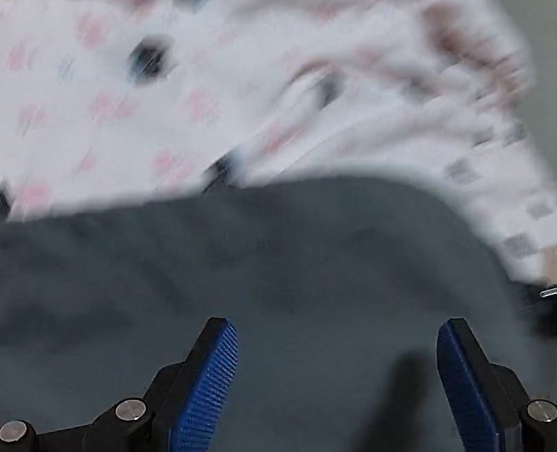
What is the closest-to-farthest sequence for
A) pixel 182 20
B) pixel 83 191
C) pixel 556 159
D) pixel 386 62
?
1. pixel 83 191
2. pixel 182 20
3. pixel 386 62
4. pixel 556 159

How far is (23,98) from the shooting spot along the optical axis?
20.8 cm

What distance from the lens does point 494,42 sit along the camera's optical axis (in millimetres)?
515

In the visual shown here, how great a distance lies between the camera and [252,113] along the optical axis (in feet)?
0.966

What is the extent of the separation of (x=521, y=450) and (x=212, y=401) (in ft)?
0.230

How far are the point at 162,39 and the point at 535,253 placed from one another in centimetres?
42.6

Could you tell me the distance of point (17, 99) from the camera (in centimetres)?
20.5

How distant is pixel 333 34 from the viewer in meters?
0.365

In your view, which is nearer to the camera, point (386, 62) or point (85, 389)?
point (85, 389)

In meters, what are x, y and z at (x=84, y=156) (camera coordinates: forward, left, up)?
(0.215, 0.108, 0.037)

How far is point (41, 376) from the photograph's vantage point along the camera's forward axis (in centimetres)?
10.9

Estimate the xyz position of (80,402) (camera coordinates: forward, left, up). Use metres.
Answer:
(0.107, 0.060, -0.051)

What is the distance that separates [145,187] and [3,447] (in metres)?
0.179

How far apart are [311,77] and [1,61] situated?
235mm

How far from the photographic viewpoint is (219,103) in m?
0.289

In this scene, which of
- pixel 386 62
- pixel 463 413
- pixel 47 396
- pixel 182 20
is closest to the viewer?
pixel 463 413

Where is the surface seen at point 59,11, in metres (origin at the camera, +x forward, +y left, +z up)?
(0.238, 0.157, 0.146)

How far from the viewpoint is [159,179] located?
0.763 ft

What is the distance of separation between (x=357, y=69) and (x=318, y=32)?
0.166 ft

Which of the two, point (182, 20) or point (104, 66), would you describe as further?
point (182, 20)

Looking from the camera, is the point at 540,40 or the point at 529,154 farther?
the point at 540,40

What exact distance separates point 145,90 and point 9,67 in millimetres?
94

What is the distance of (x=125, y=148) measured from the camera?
0.760 ft
